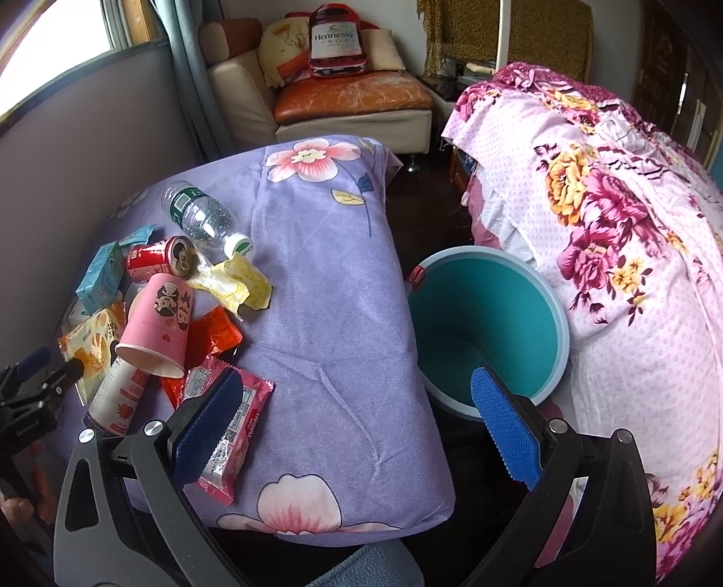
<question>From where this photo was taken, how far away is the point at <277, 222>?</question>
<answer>Approximately 13.6 in.</answer>
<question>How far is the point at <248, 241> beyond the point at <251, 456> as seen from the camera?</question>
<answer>The gap is 3.7 in.</answer>
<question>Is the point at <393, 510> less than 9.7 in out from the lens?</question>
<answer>yes</answer>
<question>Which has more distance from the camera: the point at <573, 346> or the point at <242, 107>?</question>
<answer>I think the point at <242, 107>.</answer>
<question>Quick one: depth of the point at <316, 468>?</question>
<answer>Depth: 7.4 in.</answer>
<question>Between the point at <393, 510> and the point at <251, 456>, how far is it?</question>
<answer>I'd say 5.0 in.</answer>
